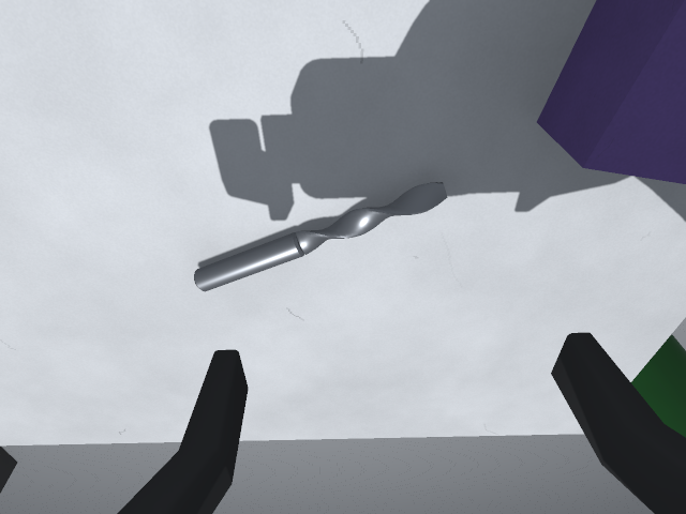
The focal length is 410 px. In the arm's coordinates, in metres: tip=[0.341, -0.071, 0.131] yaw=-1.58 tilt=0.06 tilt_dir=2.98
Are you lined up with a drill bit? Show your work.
Drill bit: pixel (312, 239)
Where the gripper would land: (378, 222)
Error right in the picture ≈ -0.024 m
Error up in the picture ≈ -0.001 m
Picture right, in the arm's axes = (cos(yaw), sin(yaw)) = (cos(-1.58), sin(-1.58)) = (-0.009, -1.000)
Picture up, in the arm's axes = (-sin(yaw), cos(yaw)) = (1.000, -0.009)
Move = error right * picture right + error up * picture up = -0.024 * (-0.009, -1.000) + (-0.001) * (1.000, -0.009) = (-0.001, 0.024) m
Goal = tip + move = (0.341, -0.071) + (-0.001, 0.024) = (0.340, -0.047) m
Distance to move = sqrt((-0.001)^2 + 0.024^2) = 0.024 m
Lined up (within 0.02 m)? 0.024 >= 0.02, so no
